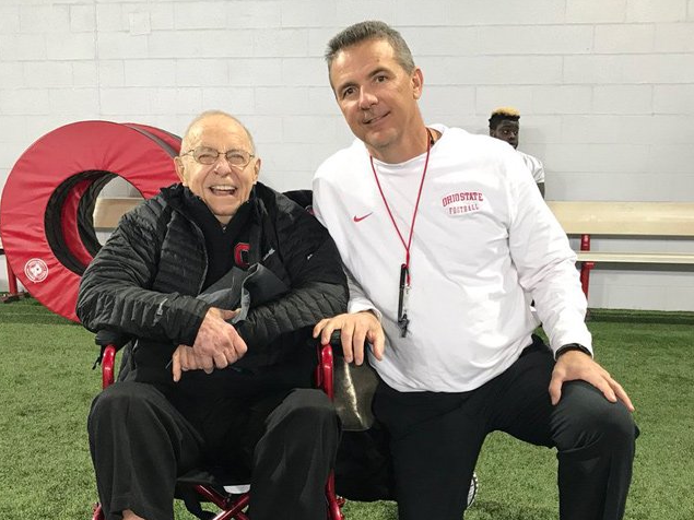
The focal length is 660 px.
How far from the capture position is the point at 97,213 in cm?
452

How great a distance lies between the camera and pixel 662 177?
4.34 metres

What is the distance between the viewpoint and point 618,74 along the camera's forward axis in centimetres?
427

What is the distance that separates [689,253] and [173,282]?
12.2ft

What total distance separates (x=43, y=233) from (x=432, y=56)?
264cm

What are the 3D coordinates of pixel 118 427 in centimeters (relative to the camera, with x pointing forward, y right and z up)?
(127, -44, -32)

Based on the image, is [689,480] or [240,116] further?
[240,116]

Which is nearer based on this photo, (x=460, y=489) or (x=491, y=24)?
(x=460, y=489)

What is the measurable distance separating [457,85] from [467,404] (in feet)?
10.6

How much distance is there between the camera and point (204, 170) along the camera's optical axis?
64.0 inches

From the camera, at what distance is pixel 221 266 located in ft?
5.35

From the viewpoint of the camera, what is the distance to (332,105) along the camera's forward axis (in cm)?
451

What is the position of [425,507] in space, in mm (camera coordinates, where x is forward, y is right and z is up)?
(1484, 176, -554)

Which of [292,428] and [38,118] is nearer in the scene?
[292,428]

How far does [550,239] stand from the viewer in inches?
62.7

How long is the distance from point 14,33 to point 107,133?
1.76 metres

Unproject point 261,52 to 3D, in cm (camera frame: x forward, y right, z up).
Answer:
(448, -58, 140)

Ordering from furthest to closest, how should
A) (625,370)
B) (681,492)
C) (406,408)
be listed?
1. (625,370)
2. (681,492)
3. (406,408)

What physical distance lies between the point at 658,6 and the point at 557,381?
12.0 feet

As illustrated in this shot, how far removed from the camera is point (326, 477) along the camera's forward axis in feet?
4.32

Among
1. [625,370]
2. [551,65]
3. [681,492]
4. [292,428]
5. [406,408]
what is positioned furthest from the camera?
[551,65]

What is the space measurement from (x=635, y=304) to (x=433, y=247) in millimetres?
3399

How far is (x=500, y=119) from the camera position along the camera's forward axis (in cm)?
394
